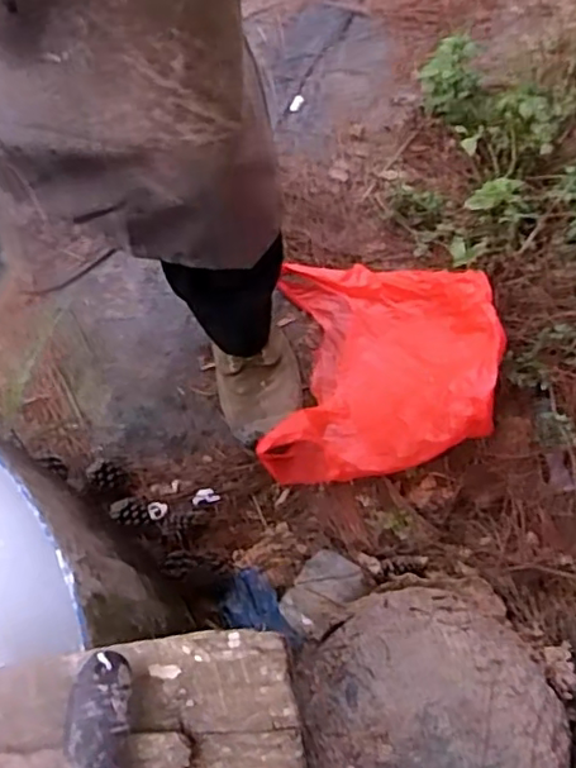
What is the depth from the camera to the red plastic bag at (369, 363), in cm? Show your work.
Edge pixels: (265, 434), (489, 434)
Physical size across the view ≈ 26.5 cm
Size in the image = 489 − 265 = 224 px
Focal length ≈ 730 px
Depth = focal length × physical size / size in the image = 730 × 26.5 / 224 = 86.4 cm
